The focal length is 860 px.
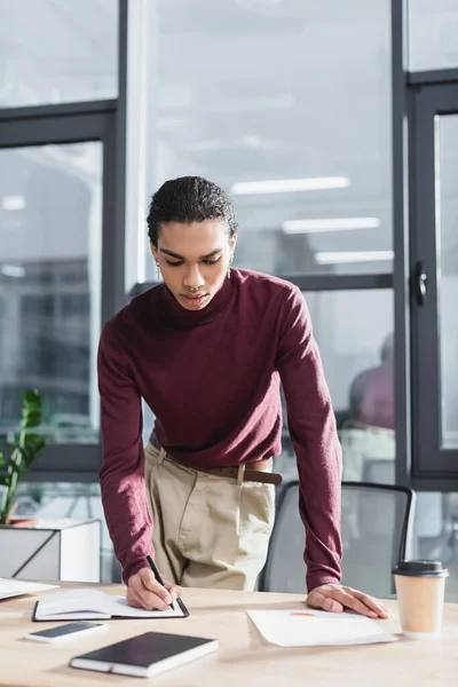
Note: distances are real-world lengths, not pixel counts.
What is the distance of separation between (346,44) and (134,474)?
1.94 m

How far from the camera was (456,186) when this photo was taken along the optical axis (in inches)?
113

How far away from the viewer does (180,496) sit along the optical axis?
1920 mm

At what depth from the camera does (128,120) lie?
311 cm

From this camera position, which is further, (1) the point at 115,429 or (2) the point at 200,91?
(2) the point at 200,91

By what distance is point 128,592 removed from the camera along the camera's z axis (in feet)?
4.85

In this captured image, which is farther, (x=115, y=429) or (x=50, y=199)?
(x=50, y=199)

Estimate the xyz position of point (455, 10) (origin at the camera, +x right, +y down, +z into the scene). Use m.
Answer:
(0.77, -1.13, 2.92)

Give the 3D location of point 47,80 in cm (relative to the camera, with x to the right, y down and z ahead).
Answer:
(-70, -101, 330)

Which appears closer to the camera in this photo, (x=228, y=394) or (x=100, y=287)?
(x=228, y=394)

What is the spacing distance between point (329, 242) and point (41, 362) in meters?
1.17

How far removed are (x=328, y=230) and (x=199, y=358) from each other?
1299 mm

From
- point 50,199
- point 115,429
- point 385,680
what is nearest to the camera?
point 385,680

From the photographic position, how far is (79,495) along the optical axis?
310 cm

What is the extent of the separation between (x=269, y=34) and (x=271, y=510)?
186 centimetres

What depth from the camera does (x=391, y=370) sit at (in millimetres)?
2850

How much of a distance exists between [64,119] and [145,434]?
123 cm

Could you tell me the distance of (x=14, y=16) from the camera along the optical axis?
3350 millimetres

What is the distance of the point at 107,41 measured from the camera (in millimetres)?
3246

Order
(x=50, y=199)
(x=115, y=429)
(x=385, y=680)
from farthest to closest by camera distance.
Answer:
(x=50, y=199)
(x=115, y=429)
(x=385, y=680)

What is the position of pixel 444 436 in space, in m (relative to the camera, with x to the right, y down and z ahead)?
(0.71, 0.31, 2.82)

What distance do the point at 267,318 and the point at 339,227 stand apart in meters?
1.25

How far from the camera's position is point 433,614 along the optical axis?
124 centimetres
